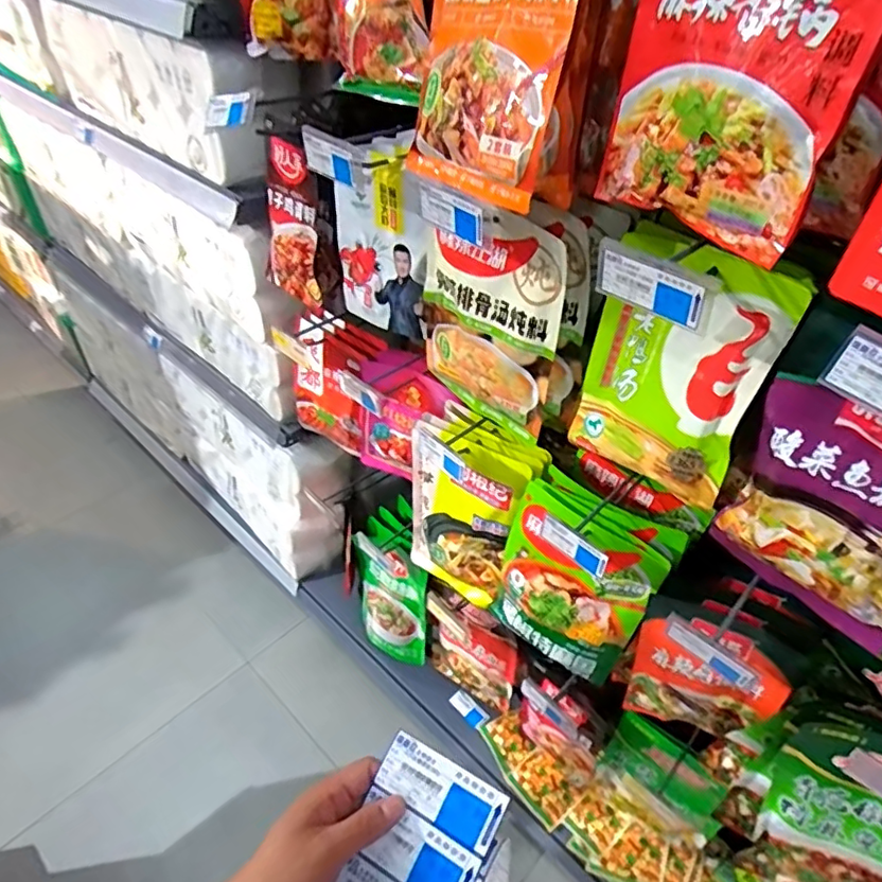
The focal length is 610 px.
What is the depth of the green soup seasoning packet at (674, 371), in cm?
61.0
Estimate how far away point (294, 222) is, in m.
0.860
